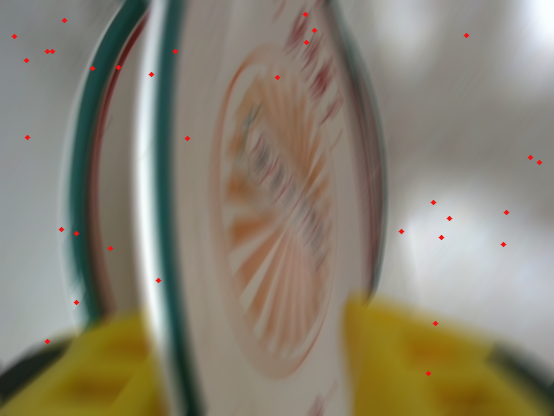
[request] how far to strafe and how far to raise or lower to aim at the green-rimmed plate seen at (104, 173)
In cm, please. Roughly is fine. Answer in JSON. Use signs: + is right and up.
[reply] {"right_cm": -4, "up_cm": 4}
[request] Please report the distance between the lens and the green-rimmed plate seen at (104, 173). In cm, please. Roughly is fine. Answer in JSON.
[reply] {"estimate_cm": 8}
